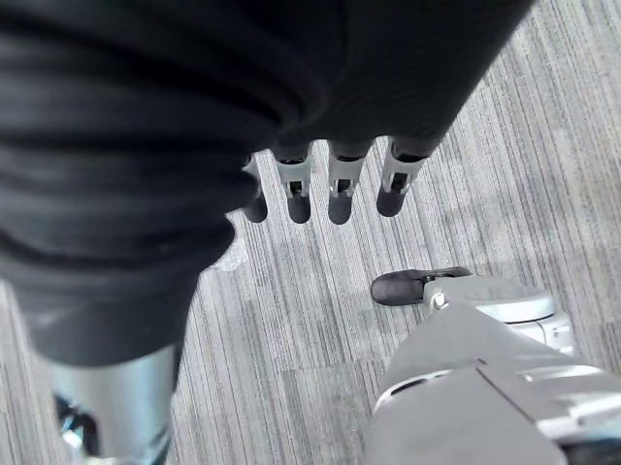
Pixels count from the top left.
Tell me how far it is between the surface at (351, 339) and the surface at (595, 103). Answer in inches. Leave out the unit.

24.3

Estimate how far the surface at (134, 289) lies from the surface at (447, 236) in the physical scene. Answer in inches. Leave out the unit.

24.7

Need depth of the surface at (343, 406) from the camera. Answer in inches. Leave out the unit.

26.5

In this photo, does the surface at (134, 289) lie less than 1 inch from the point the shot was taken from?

no

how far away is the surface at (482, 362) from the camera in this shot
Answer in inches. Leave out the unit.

5.1

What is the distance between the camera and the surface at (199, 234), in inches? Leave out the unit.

2.7

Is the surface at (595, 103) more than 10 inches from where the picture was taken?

yes

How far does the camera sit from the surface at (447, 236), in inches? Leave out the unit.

23.4

